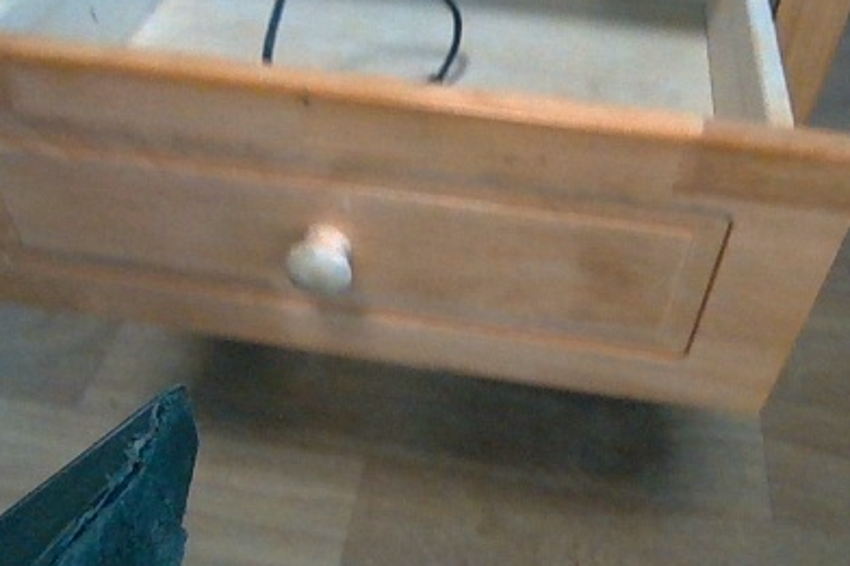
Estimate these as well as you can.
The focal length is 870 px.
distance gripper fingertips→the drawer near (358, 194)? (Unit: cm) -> approx. 22.0 centimeters
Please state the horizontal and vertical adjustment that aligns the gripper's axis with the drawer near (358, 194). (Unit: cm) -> left 4.7 centimeters, down 8.1 centimeters
